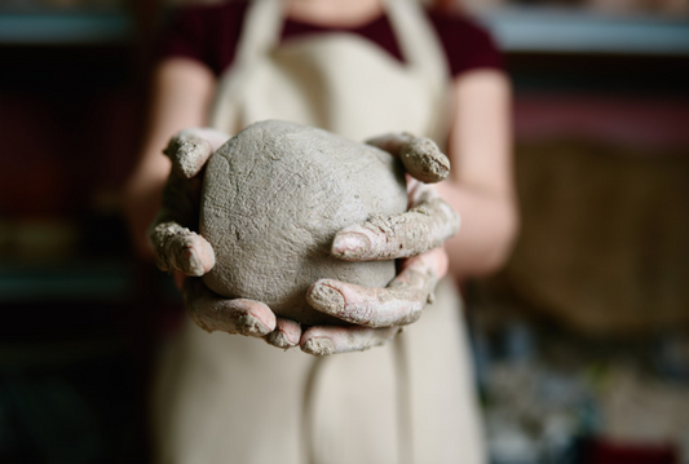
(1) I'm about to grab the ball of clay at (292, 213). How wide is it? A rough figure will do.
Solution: 13cm.
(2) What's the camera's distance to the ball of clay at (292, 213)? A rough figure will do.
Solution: 46cm.
